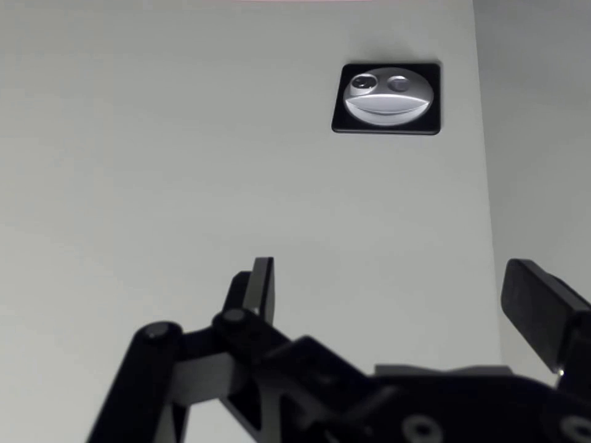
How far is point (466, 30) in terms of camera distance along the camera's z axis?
427 millimetres

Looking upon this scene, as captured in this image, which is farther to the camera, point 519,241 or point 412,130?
point 519,241

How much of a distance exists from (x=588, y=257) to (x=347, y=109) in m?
0.50

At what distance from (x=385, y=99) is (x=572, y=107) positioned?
681 mm

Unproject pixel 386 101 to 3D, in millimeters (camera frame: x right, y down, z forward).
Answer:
(79, -103, 360)

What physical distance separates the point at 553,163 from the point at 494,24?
38.6cm

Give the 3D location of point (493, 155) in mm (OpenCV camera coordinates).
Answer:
(332, -111, 699)

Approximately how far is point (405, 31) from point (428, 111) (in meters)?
0.12

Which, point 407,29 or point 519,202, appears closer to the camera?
point 407,29

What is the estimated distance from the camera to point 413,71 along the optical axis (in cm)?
38.6

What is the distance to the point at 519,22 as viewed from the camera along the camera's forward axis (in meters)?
0.95

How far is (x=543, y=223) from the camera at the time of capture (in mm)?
649

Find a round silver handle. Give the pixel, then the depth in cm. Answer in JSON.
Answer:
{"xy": [387, 98], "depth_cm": 35.8}

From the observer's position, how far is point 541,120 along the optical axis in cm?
78.2

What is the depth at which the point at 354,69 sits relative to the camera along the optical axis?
409 mm

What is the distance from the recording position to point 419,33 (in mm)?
430

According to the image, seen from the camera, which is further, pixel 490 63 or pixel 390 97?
pixel 490 63

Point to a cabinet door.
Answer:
[192, 154]

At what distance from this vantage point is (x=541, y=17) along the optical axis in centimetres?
99.3
